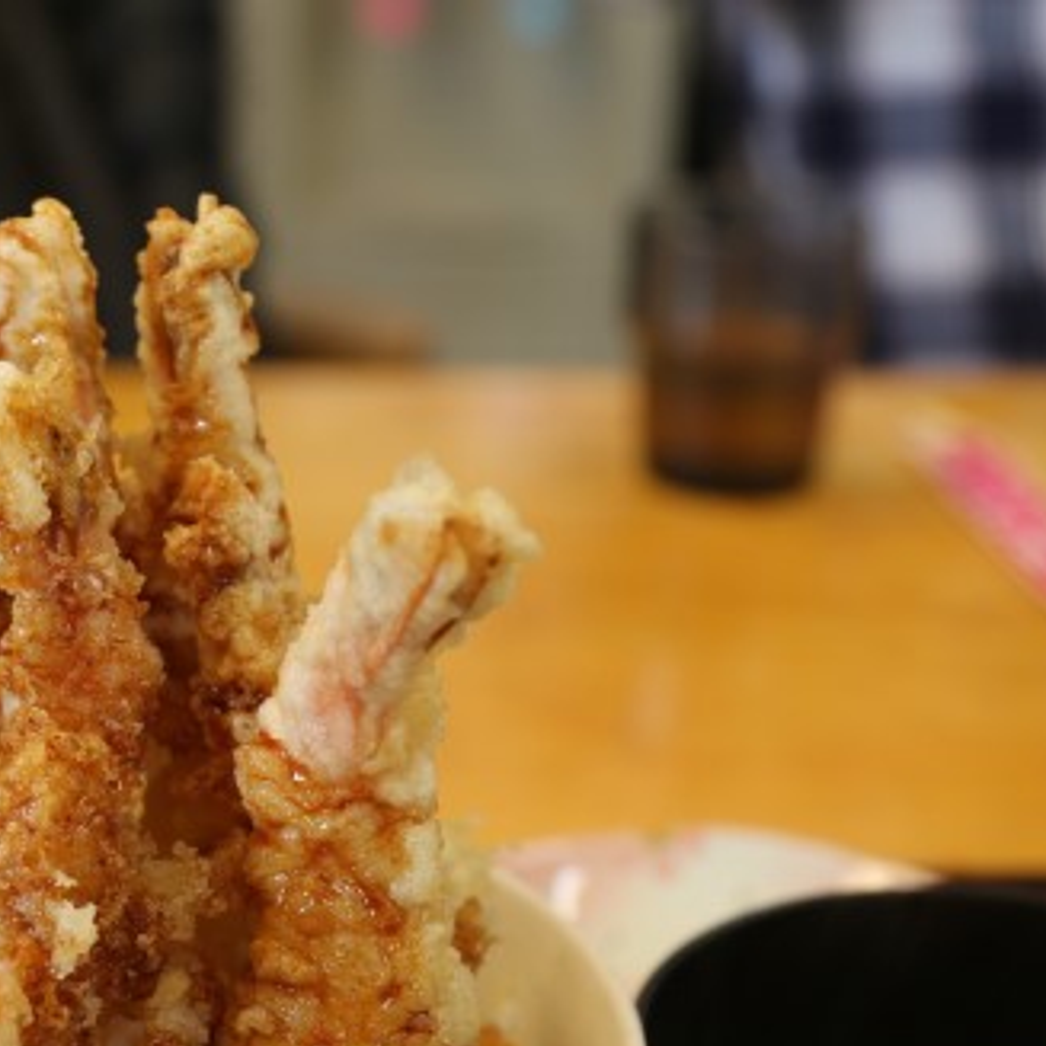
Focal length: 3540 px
**How far does the camera sit from the glass tumbler with liquid @ (x=740, y=327), in inches? Number only.**
36.9

**What is the maximum extent of the glass tumbler with liquid @ (x=740, y=327), in inches? Number only.**
3.3

**How wide is the glass tumbler with liquid @ (x=740, y=327), so I know how far to open the claw, in inches? Number only.**
2.2

